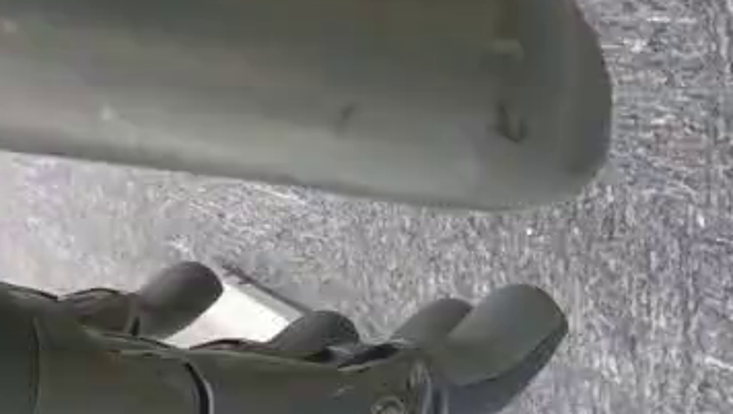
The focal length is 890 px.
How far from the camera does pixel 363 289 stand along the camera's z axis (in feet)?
3.417

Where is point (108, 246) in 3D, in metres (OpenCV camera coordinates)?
(-0.477, 0.071, 1.618)

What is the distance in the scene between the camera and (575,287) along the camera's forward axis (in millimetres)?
793

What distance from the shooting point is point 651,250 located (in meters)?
0.720

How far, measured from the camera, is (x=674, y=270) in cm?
70.8

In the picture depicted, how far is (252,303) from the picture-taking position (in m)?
1.236

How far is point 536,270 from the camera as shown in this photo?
82.1 cm

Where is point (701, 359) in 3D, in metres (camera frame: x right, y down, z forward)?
(0.257, 0.117, 0.715)

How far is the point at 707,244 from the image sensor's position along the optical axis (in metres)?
0.680

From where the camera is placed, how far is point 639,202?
0.713 meters

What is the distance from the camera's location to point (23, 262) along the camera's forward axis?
6.795ft

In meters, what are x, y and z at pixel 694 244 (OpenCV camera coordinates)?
(0.245, 0.027, 0.688)
